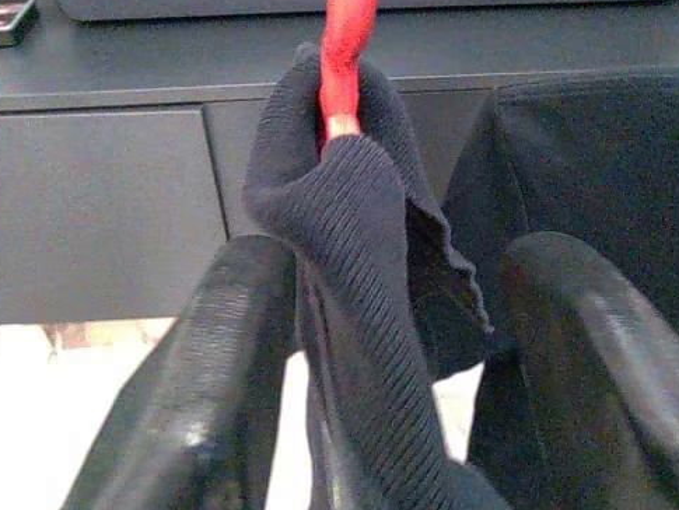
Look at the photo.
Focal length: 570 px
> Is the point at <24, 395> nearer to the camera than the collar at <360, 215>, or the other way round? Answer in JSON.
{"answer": "collar at <360, 215>"}
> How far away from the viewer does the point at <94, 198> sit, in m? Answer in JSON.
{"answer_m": 0.598}
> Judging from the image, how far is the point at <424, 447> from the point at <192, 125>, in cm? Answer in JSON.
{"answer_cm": 51.2}
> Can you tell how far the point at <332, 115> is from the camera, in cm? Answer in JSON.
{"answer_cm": 9.4}
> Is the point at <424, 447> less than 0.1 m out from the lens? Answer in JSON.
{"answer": true}
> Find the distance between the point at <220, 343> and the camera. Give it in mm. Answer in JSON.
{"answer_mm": 67}
